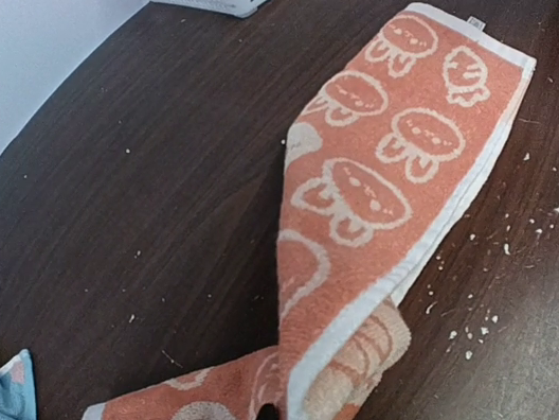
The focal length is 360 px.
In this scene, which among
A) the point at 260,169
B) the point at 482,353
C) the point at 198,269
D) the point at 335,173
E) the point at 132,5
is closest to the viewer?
the point at 482,353

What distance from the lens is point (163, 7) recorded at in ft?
1.55

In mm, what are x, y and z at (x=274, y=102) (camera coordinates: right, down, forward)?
(-4, -86, 275)

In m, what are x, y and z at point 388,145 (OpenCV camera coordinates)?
(0.065, -0.039, 0.205)

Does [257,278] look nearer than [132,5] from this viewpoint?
Yes

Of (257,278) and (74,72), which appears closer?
(257,278)

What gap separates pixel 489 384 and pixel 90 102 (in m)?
0.47

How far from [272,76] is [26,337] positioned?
309 millimetres

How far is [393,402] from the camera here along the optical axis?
149mm

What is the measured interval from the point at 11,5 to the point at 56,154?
27.3 cm

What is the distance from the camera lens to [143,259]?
0.778 ft

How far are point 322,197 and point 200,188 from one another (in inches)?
4.41

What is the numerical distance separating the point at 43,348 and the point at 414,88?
342 mm

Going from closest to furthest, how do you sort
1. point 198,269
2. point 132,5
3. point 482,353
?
point 482,353 → point 198,269 → point 132,5

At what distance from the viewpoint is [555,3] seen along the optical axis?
10.04 inches

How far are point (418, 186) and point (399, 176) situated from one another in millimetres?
12

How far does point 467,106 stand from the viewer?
212 mm

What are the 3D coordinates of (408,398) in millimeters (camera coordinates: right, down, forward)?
(63, 90, 148)

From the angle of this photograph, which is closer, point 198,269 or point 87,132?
point 198,269

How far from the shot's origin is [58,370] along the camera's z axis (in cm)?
21.3

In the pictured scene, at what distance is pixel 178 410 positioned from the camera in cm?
15.2

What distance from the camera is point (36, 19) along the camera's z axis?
40.3 centimetres

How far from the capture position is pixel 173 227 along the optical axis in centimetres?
24.3
